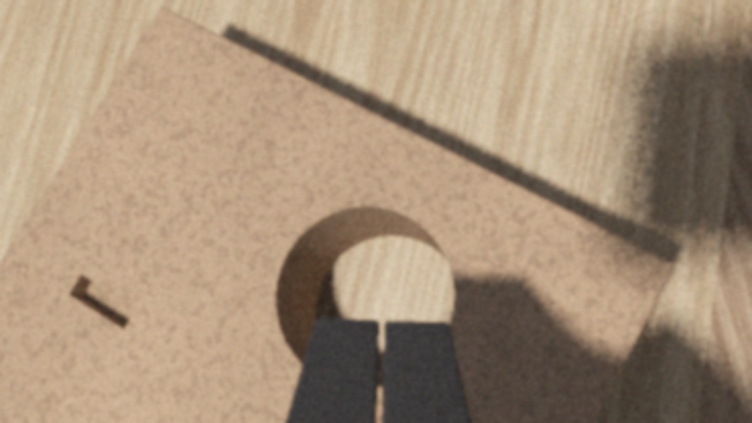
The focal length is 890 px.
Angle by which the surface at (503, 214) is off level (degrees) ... 0°
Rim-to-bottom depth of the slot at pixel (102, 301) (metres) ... 0.006 m
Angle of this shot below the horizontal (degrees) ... 74°
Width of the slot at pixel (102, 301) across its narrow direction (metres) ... 0.005 m
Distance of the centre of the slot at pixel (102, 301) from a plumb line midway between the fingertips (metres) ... 0.072 m
